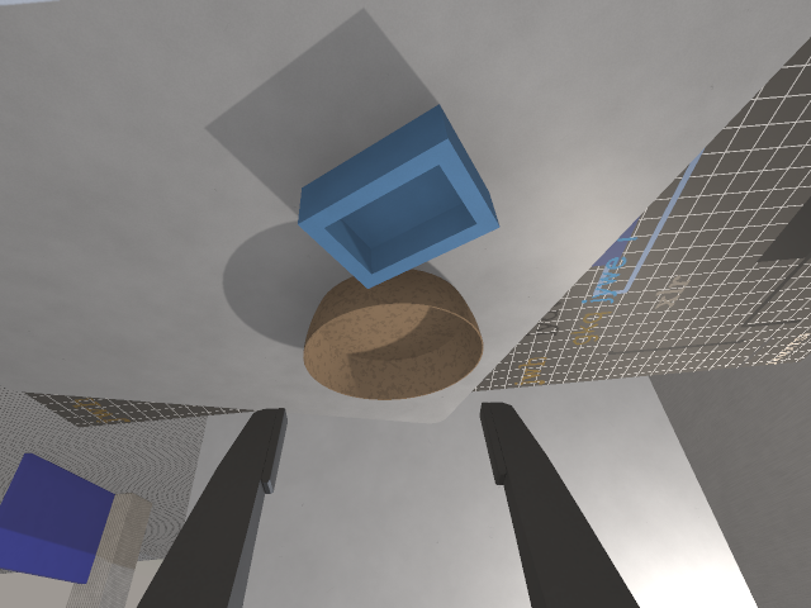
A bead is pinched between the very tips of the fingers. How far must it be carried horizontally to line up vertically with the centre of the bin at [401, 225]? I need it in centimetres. 3.8
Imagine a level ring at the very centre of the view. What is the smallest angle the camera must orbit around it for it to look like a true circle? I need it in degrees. 52
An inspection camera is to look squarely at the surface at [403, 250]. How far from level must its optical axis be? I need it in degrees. 1
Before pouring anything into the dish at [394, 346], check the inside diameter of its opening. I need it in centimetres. 11.8
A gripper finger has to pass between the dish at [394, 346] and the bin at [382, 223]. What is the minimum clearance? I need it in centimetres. 0.9
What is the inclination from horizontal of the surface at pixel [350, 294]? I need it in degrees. 79
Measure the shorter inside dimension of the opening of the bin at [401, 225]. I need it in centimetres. 4.0
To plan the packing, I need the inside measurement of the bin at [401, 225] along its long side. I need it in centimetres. 6.2
